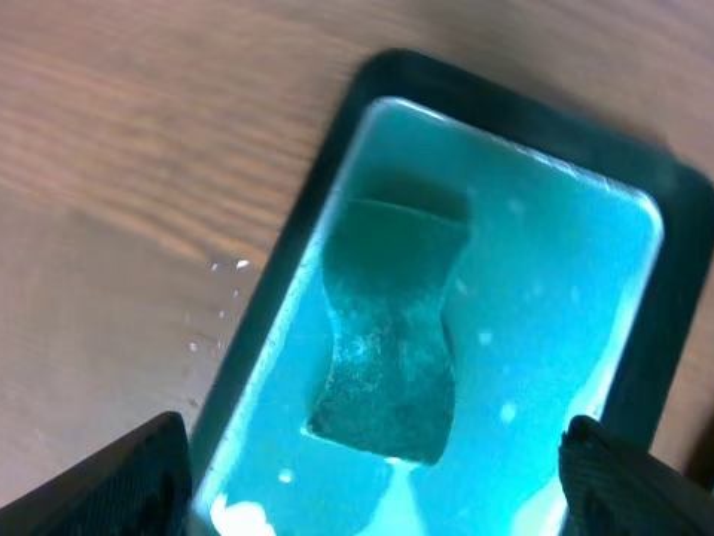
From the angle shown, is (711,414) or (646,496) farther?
(711,414)

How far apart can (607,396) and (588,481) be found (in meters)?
0.183

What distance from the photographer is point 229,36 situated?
27.5cm

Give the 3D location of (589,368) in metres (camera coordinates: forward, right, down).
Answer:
(0.245, 0.121, 0.052)

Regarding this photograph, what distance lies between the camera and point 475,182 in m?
0.256

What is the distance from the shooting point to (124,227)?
26.3 centimetres

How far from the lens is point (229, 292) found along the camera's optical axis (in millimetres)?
258

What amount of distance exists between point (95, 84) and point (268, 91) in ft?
0.315

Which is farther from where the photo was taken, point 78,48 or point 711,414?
point 78,48

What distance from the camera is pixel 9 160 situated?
0.268 m

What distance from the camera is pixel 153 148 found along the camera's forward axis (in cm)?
26.8

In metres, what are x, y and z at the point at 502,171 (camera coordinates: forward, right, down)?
(0.256, 0.078, -0.052)

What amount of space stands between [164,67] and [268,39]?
0.060m

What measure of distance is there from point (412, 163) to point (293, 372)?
126mm

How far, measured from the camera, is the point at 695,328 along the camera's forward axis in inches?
9.87

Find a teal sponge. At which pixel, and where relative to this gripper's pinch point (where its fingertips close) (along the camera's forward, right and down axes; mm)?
(390, 350), offset (124, 12, 3)

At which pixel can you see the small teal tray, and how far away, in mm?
(610, 237), 251 mm

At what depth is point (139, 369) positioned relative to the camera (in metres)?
0.254

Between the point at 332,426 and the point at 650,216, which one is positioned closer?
the point at 332,426
